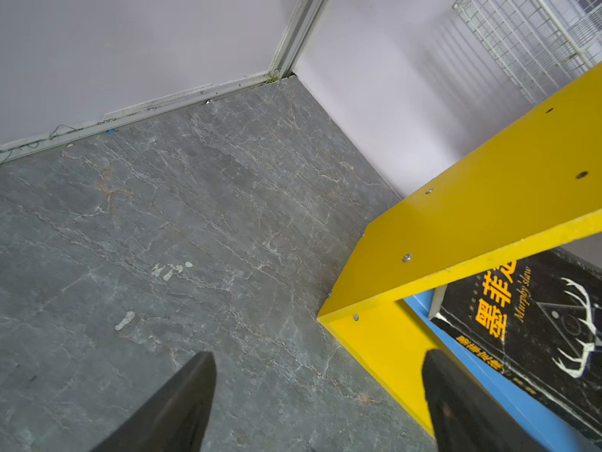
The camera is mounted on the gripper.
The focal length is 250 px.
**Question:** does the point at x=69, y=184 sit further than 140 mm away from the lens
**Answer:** yes

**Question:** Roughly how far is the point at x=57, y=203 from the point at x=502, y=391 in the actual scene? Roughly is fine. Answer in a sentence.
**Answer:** distance from the point at x=57, y=203 to the point at x=502, y=391 is roughly 442 mm

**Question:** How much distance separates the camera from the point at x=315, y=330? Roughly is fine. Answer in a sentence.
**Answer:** The point at x=315, y=330 sits 320 mm from the camera.

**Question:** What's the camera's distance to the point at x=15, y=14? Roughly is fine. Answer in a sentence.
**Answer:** The point at x=15, y=14 sits 205 mm from the camera.

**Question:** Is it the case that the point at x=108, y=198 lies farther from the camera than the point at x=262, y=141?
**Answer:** no

